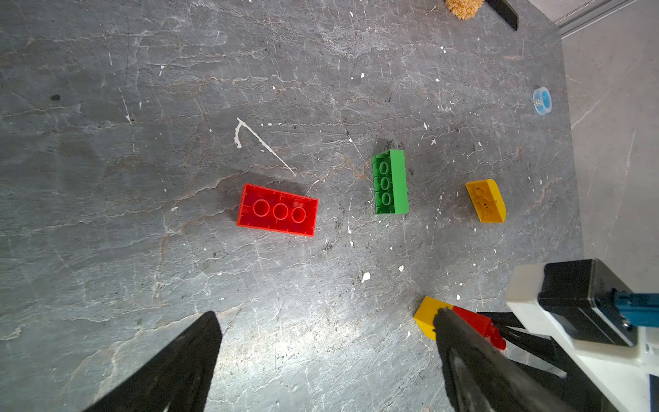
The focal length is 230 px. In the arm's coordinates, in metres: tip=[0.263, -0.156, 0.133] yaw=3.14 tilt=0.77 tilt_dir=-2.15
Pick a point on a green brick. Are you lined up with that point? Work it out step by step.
Green brick: at (390, 175)
Going straight down, the gripper lands at: (264, 278)
Error right in the picture: about 0.124 m
Error up in the picture: about 0.095 m
Picture right, in the arm's axes = (cos(yaw), sin(yaw)) = (cos(3.14), sin(3.14)) = (-1.000, 0.002)
Picture up, in the arm's axes = (-sin(yaw), cos(yaw)) = (-0.002, -1.000)
Move = error right * picture right + error up * picture up = 0.124 * (-1.000, 0.002) + 0.095 * (-0.002, -1.000) = (-0.124, -0.095) m
Target = tip + move = (0.263, -0.156) + (-0.124, -0.095) = (0.139, -0.251) m
Length of the move = sqrt((-0.124)^2 + (-0.095)^2) = 0.156 m
Lined up (within 0.02 m)? 0.156 >= 0.02, so no
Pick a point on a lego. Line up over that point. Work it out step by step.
Lego: at (275, 210)
Going straight down, the gripper lands at: (264, 278)
Error right in the picture: about 0.003 m
Error up in the picture: about 0.054 m
Picture right, in the arm's axes = (cos(yaw), sin(yaw)) = (cos(3.14), sin(3.14)) = (-1.000, 0.002)
Picture up, in the arm's axes = (-sin(yaw), cos(yaw)) = (-0.002, -1.000)
Move = error right * picture right + error up * picture up = 0.003 * (-1.000, 0.002) + 0.054 * (-0.002, -1.000) = (-0.003, -0.054) m
Target = tip + move = (0.263, -0.156) + (-0.003, -0.054) = (0.260, -0.210) m
Length of the move = sqrt((-0.003)^2 + (-0.054)^2) = 0.054 m
Already lined up (within 0.02 m)? 0.054 >= 0.02, so no
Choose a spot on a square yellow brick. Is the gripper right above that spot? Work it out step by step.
Square yellow brick: at (484, 189)
Going straight down, the gripper lands at: (264, 278)
Error right in the picture: about 0.301 m
Error up in the picture: about 0.094 m
Picture right, in the arm's axes = (cos(yaw), sin(yaw)) = (cos(3.14), sin(3.14)) = (-1.000, 0.002)
Picture up, in the arm's axes = (-sin(yaw), cos(yaw)) = (-0.002, -1.000)
Move = error right * picture right + error up * picture up = 0.301 * (-1.000, 0.002) + 0.094 * (-0.002, -1.000) = (-0.301, -0.093) m
Target = tip + move = (0.263, -0.156) + (-0.301, -0.093) = (-0.038, -0.249) m
Length of the move = sqrt((-0.301)^2 + (-0.093)^2) = 0.315 m
Lined up (within 0.02 m)? 0.315 >= 0.02, so no
